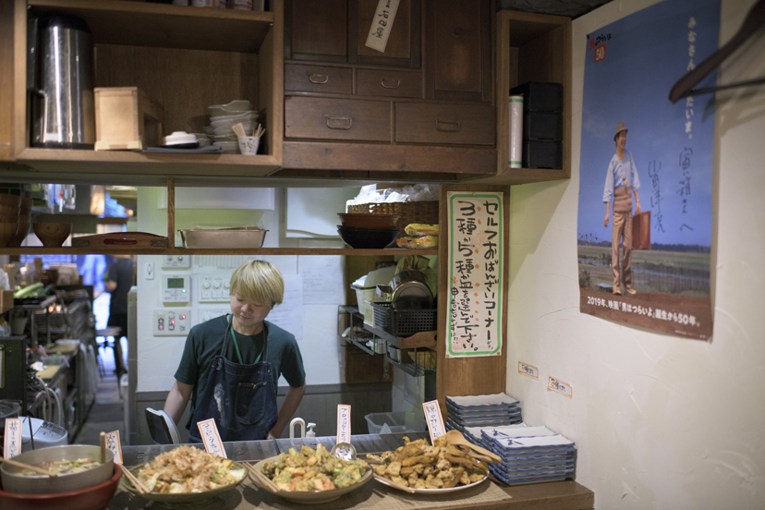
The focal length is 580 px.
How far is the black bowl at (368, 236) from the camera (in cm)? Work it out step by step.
Endpoints: (337, 230), (399, 234)
Actual size ≈ 24.3 cm
Apparent size = √((399 - 337)² + (234 - 230)²) = 62 px
Distance from the camera = focal length · actual size / apparent size = 580 · 24.3 / 62 = 227.3 cm
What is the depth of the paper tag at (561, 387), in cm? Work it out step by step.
Endpoints: (547, 382), (572, 391)
Actual size ≈ 9.9 cm
Apparent size = √((572 - 547)² + (391 - 382)²) = 27 px
Distance from the camera = focal length · actual size / apparent size = 580 · 9.9 / 27 = 212.7 cm
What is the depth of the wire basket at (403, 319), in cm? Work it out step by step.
Endpoints: (374, 317), (436, 324)
Actual size ≈ 26.6 cm
Apparent size = √((436 - 374)² + (324 - 317)²) = 62 px
Distance from the camera = focal length · actual size / apparent size = 580 · 26.6 / 62 = 248.8 cm
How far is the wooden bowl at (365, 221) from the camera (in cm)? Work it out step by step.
Endpoints: (338, 216), (400, 217)
Actual size ≈ 24.2 cm
Apparent size = √((400 - 338)² + (217 - 216)²) = 62 px
Distance from the camera = focal length · actual size / apparent size = 580 · 24.2 / 62 = 226.4 cm
